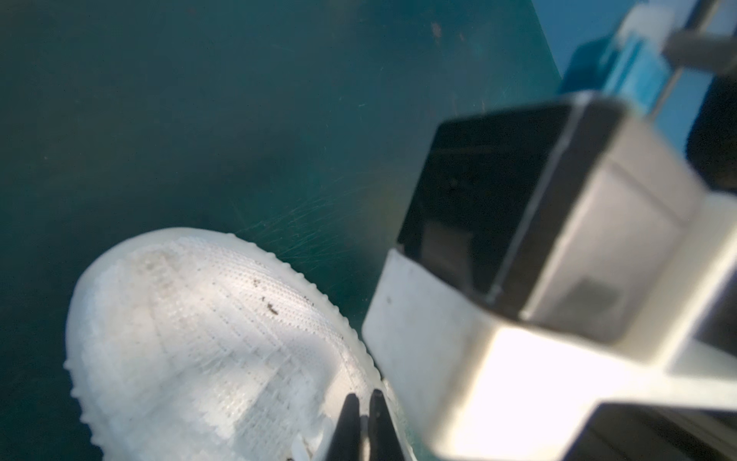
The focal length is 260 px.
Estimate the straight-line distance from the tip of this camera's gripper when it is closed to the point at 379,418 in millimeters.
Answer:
18

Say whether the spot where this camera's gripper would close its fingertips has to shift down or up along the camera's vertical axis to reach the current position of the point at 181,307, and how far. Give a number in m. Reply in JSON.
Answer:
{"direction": "up", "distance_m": 0.030}

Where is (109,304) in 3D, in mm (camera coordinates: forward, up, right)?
(90, -18, -89)

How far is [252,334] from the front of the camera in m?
0.108

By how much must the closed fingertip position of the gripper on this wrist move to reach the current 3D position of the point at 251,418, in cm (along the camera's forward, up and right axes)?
(0.9, -1.2, -4.4)

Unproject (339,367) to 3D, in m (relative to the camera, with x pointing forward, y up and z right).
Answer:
(0.120, -0.052, -0.011)

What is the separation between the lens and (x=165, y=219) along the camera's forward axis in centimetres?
11.2

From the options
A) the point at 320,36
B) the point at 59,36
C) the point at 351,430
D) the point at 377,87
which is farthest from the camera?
the point at 377,87

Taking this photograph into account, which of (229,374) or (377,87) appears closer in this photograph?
(229,374)

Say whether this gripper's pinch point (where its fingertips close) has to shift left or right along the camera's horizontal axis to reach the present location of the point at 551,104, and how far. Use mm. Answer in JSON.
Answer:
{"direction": "right", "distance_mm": 23}

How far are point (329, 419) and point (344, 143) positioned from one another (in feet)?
0.471

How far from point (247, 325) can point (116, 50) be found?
0.123 m

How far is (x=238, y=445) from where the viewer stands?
99 mm

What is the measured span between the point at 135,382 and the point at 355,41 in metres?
0.217

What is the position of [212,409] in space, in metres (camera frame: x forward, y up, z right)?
(0.098, -0.057, -0.058)

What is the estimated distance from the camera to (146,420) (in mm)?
89

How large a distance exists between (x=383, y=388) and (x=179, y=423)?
86 millimetres

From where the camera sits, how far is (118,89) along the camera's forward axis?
0.358ft

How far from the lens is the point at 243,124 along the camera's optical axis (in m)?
0.135

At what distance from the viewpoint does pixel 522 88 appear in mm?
322

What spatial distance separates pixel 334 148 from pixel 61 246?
0.421 feet

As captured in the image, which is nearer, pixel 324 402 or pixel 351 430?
pixel 351 430

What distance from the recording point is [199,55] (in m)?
0.128

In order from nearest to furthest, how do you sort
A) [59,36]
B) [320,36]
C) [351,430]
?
[351,430]
[59,36]
[320,36]

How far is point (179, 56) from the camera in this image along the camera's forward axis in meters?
0.123

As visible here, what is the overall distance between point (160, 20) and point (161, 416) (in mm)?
159

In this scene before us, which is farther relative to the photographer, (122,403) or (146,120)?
(146,120)
